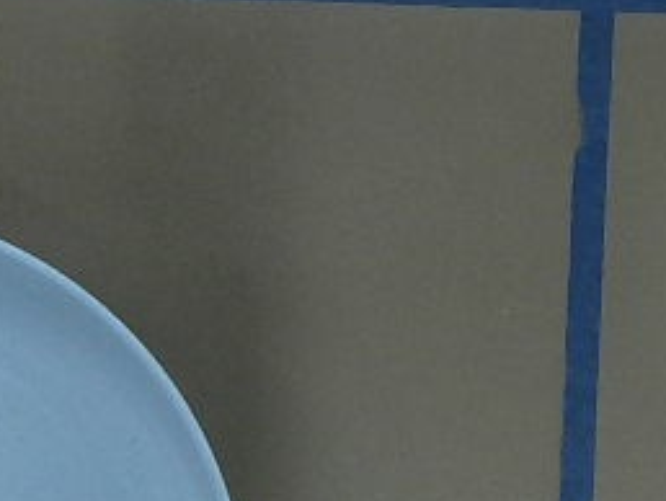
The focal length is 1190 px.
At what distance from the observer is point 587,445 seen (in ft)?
1.126

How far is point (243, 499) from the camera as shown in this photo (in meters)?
0.349

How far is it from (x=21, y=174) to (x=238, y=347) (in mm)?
81

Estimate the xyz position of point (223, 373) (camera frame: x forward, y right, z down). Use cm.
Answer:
(34.9, -3.2, 3.6)

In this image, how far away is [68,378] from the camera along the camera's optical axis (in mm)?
336

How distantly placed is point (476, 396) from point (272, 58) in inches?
4.50

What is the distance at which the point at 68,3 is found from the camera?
34.7 cm

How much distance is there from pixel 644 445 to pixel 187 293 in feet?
0.456

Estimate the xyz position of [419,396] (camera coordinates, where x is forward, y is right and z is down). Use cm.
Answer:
(34.6, 2.5, 4.2)

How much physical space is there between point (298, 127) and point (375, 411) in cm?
8.5

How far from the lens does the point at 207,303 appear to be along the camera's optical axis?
348 mm

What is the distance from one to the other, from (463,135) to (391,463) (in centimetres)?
9.7

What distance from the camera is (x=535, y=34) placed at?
342 millimetres

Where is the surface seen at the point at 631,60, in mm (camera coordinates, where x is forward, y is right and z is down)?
(341, 86, -55)

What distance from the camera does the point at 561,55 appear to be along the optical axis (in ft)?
1.120

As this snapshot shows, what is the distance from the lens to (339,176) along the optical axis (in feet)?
1.132

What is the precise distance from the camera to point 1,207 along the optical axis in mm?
351

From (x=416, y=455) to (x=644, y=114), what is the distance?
118 millimetres
